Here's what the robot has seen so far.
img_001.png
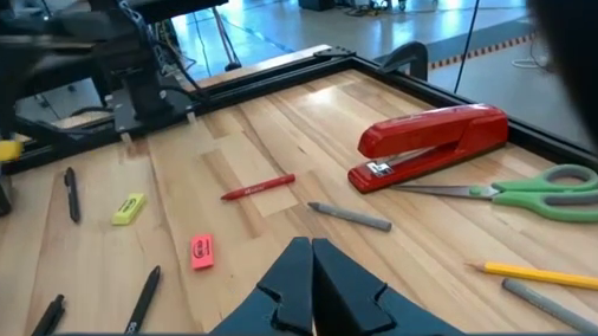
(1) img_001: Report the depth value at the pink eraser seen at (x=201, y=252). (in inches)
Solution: 13.9
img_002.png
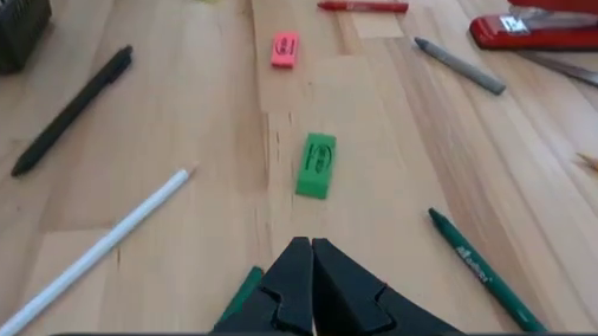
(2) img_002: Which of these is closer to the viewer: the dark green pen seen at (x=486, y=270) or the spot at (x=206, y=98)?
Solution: dark green pen seen at (x=486, y=270)
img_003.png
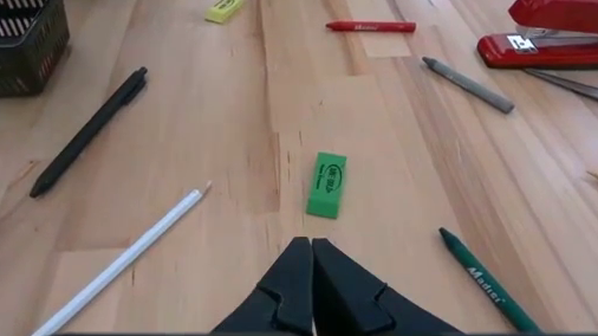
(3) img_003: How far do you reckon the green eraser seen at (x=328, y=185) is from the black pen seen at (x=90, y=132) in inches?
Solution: 7.1
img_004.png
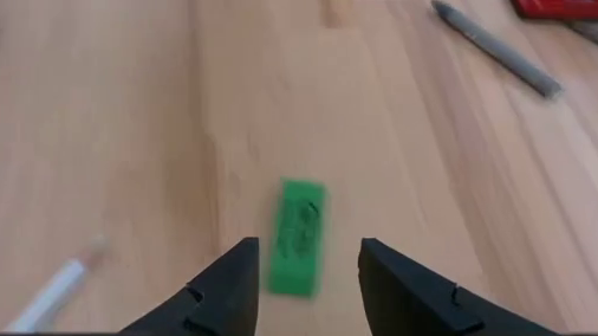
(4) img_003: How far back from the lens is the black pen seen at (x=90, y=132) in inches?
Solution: 10.9
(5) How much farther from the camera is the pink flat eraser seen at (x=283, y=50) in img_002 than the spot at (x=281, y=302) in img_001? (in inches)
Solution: 10.3
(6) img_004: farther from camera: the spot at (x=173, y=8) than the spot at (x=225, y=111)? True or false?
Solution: True
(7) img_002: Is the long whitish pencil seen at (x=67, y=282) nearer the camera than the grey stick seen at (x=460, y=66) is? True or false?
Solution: True
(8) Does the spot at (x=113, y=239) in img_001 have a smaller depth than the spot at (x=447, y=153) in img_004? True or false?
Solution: False
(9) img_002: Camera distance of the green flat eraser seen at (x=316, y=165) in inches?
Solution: 9.8
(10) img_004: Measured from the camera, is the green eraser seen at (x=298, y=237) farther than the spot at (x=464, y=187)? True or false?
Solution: False
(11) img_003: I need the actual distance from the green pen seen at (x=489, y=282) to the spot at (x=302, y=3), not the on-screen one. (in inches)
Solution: 13.3
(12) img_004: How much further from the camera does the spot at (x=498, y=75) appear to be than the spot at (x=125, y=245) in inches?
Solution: 2.9
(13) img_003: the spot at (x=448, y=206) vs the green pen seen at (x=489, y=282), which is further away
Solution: spot at (x=448, y=206)
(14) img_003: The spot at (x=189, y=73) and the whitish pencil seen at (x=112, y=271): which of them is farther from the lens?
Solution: spot at (x=189, y=73)
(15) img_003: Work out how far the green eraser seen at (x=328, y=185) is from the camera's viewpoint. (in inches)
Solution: 9.9
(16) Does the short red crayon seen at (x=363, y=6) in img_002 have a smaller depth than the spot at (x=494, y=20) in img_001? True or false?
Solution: True
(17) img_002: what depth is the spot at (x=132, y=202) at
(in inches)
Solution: 9.1
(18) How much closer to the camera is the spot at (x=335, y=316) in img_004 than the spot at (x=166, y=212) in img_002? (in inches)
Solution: 3.1
